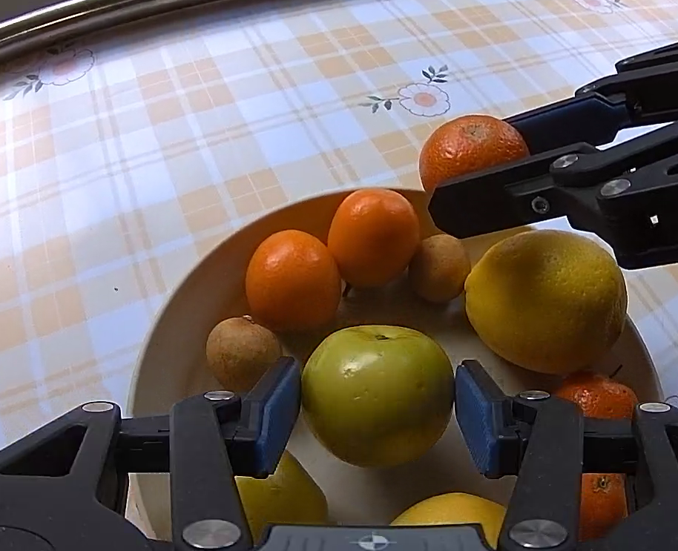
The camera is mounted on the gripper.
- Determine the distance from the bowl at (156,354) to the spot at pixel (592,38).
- Somewhere around 381 mm.
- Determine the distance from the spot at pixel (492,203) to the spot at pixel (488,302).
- Somewhere around 49 mm.
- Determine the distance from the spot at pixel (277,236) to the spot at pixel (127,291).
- Somewhere around 74 mm.
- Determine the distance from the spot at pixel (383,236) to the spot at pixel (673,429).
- Somewhere around 141 mm.
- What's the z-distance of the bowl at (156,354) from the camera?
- That's 186 mm.
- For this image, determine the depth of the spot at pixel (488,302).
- 192 mm or so.
